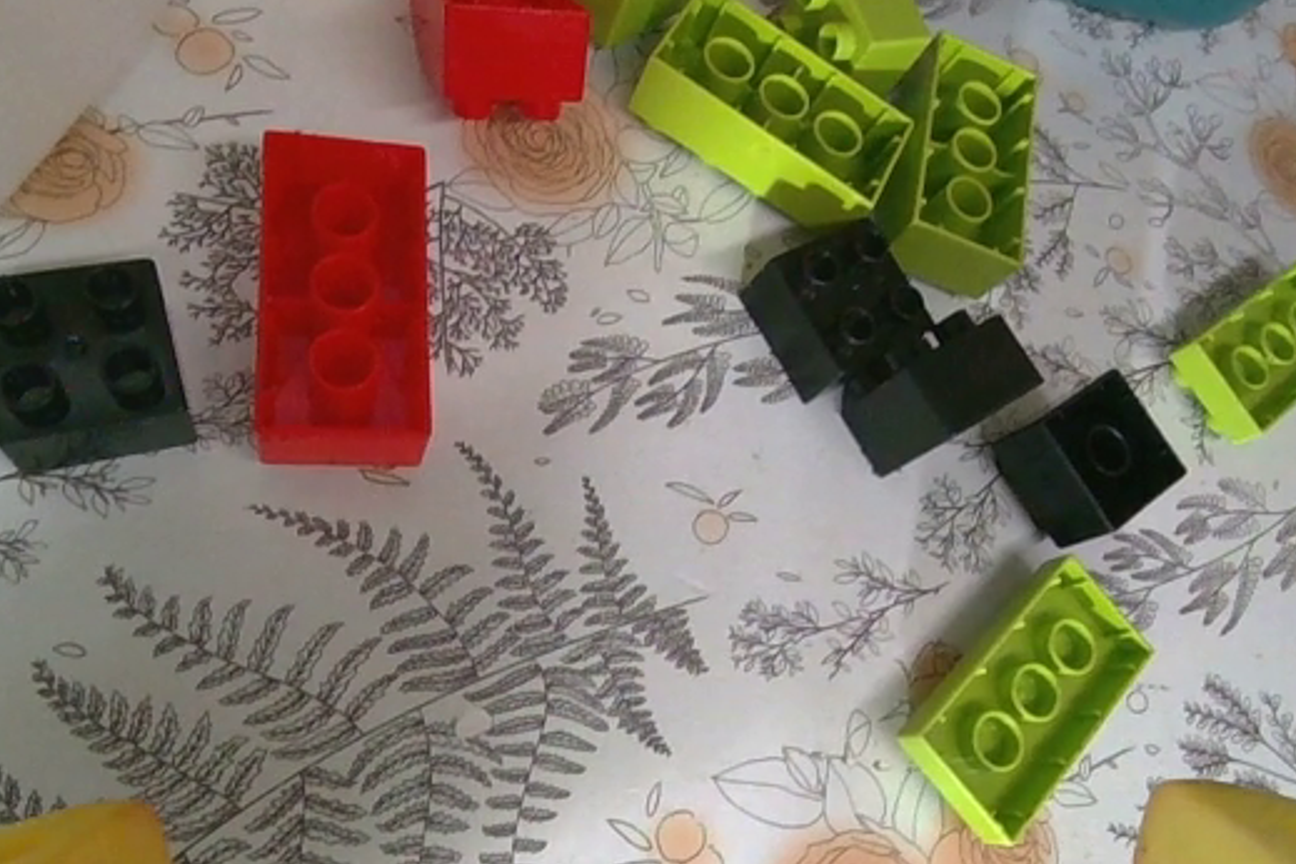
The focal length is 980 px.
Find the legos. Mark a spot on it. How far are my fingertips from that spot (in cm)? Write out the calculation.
Where the fingertips would meet: at (651, 841), depth ≈ 9.4 cm
Legos: at (343, 293), depth ≈ 18.9 cm
Ahead = object depth - fingertip depth = 18.9 - 9.4 = 9.5 cm
Right of the fingertips ≈ -5.8 cm
Down from the fingertips ≈ -7.2 cm
Straight-line distance = √(ahead² + right² + down²) = √(9.5² + (-5.8)² + (-7.2)²) = 13.3 cm
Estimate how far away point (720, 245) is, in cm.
24.4
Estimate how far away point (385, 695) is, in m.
0.190
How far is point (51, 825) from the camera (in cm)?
8.6
